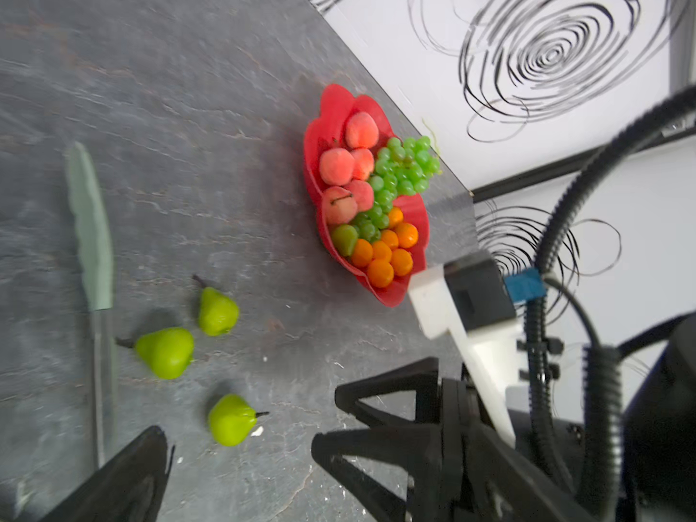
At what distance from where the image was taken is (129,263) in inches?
8.16

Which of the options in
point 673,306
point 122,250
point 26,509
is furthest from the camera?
point 673,306

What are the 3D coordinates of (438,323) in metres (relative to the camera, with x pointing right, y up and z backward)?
(0.046, -0.031, -0.176)

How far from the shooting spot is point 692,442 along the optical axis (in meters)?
0.134

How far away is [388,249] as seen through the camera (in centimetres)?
41.7

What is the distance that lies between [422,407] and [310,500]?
0.150 m

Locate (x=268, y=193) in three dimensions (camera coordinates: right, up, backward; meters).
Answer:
(-0.082, 0.064, -0.321)

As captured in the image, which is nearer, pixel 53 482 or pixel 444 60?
pixel 53 482

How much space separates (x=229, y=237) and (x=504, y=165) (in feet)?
2.572

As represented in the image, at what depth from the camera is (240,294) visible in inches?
10.80

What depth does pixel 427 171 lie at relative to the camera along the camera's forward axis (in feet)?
1.498

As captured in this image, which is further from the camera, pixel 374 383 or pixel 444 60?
pixel 444 60

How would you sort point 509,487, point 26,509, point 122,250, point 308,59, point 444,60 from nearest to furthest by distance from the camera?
1. point 509,487
2. point 26,509
3. point 122,250
4. point 308,59
5. point 444,60

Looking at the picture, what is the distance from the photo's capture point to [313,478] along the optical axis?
301mm

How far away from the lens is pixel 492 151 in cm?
80.3

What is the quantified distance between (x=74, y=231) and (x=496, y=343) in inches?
9.94

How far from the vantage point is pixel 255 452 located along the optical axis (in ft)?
0.847

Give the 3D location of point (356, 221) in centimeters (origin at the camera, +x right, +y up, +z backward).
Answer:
(0.9, 4.8, -41.9)

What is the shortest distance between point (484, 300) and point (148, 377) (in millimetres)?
210

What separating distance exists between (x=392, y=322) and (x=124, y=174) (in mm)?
359

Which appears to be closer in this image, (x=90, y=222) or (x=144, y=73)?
(x=90, y=222)

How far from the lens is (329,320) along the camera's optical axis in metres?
0.359

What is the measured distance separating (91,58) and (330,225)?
24.6 cm
